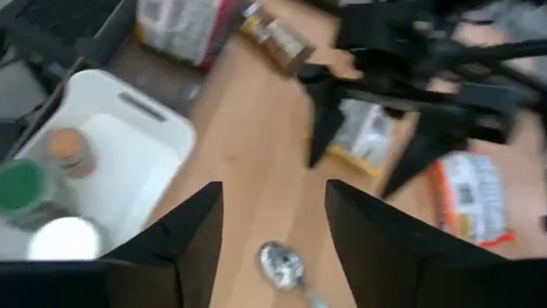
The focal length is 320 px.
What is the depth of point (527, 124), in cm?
57.9
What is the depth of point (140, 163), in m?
0.371
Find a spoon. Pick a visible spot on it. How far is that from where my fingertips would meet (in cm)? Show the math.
Where the fingertips would meet: at (272, 190), depth ≈ 11.0 cm
Spoon: at (280, 260), depth ≈ 36.6 cm
Forward = object depth - fingertip depth = 36.6 - 11.0 = 25.6 cm
Right of the fingertips ≈ 3.4 cm
Down from the fingertips ≈ 12.6 cm
Total distance = sqrt(forward^2 + right^2 + down^2) = sqrt(25.6^2 + 3.4^2 + 12.6^2) = 28.7 cm
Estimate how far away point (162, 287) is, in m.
0.052
